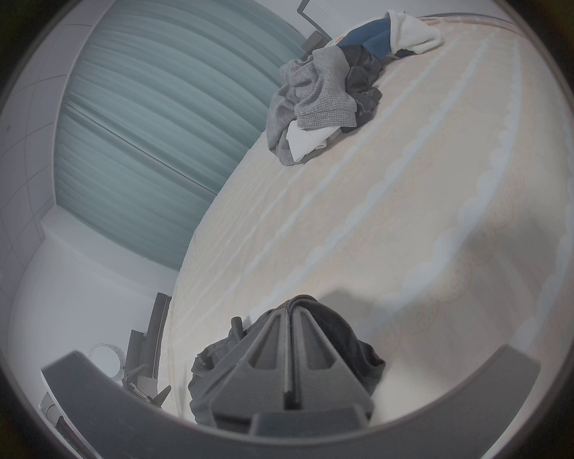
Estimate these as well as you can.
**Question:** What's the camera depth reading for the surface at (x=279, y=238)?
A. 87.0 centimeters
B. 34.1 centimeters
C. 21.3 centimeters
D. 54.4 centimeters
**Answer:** C.

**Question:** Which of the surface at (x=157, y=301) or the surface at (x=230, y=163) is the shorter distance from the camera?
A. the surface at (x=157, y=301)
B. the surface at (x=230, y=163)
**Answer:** B.

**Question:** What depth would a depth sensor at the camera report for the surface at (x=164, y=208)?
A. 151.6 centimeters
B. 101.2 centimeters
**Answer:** A.

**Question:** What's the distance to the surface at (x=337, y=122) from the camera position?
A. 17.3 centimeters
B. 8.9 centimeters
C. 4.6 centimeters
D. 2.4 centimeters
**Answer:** A.

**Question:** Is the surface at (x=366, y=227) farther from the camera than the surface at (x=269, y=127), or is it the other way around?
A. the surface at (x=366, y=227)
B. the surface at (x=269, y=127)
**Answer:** B.

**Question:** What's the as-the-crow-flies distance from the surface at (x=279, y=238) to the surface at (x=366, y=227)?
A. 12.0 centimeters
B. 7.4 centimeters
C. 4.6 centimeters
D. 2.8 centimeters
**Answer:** A.

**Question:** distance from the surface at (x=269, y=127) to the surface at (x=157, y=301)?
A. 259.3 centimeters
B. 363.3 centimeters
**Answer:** A.

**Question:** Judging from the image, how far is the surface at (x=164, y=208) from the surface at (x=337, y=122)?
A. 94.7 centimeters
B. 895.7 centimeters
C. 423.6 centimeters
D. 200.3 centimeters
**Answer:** D.

